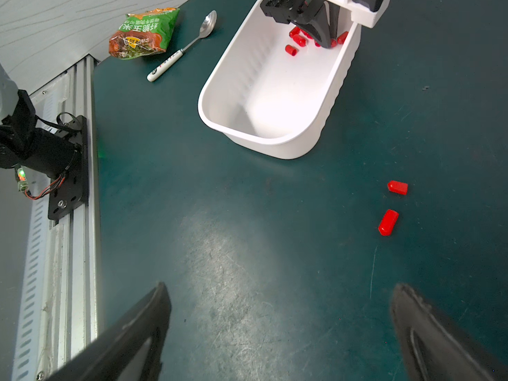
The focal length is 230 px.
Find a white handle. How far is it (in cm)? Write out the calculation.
Pixel: (161, 68)
Edges: (148, 80), (182, 51)
Apparent size = sqrt((182 - 148)^2 + (80 - 51)^2) = 45 px
Physical size: about 8.8 cm
Depth = focal length * physical size / apparent size = 230 * 8.8 / 45 = 45.0 cm
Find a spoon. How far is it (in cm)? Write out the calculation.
Pixel: (207, 25)
Edges: (151, 81), (216, 16)
Apparent size = sqrt((216 - 151)^2 + (81 - 16)^2) = 92 px
Physical size: about 18.2 cm
Depth = focal length * physical size / apparent size = 230 * 18.2 / 92 = 45.5 cm
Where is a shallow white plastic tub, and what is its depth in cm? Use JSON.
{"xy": [269, 92], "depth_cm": 36.7}
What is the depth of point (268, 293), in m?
0.25
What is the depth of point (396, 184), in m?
0.25
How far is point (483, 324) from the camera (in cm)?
19.5
